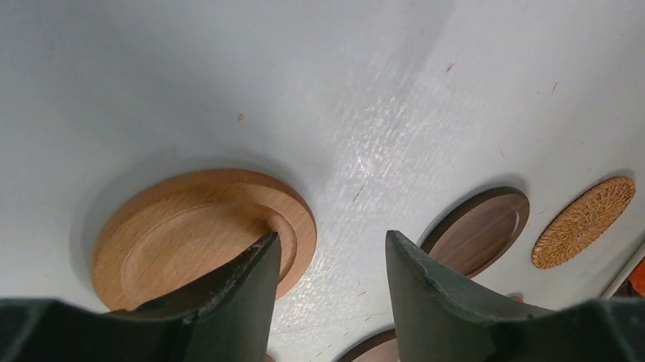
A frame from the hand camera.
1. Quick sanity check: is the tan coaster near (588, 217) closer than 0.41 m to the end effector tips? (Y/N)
Y
